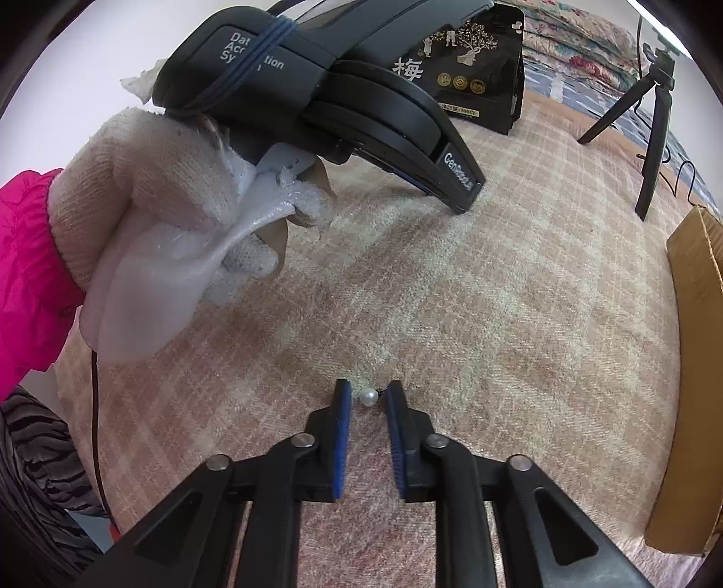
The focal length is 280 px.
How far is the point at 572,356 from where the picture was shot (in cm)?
11.5

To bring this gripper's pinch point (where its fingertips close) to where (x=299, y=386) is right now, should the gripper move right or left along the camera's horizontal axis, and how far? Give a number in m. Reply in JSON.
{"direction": "left", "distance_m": 0.032}

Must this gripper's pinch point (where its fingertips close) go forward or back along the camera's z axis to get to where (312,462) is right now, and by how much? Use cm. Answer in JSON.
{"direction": "back", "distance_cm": 5.9}

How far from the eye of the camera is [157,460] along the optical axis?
120 millimetres

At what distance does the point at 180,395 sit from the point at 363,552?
0.437 ft

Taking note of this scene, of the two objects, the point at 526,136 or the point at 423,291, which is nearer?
the point at 423,291

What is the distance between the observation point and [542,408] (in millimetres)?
108

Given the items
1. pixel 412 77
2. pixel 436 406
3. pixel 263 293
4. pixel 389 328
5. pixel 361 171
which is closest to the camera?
pixel 436 406

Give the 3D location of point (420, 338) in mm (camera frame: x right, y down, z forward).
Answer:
(28, 11, 133)

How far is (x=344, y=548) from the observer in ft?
0.305

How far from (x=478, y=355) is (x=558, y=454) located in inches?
2.63

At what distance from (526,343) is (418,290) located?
6.4 centimetres

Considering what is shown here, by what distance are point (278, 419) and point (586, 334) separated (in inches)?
6.76

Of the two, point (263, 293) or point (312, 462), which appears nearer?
point (312, 462)

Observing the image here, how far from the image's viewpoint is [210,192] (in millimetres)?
65

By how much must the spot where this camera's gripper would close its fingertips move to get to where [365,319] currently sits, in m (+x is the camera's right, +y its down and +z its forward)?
(0.000, -0.034, 0.013)

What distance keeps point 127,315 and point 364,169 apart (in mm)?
191

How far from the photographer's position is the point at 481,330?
0.425 ft

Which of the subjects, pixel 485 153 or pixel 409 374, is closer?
pixel 409 374

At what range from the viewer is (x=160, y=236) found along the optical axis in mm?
71

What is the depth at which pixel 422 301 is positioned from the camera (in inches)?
5.59

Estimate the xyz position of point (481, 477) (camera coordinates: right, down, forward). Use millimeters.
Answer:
(34, 47, 65)

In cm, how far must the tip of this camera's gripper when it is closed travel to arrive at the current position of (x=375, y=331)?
3.0

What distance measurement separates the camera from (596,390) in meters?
0.105

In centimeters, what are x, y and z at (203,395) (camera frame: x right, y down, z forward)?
(-9.2, 4.6, 13.6)

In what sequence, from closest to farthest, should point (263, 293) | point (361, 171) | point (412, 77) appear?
point (263, 293), point (361, 171), point (412, 77)

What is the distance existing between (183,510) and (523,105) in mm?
476
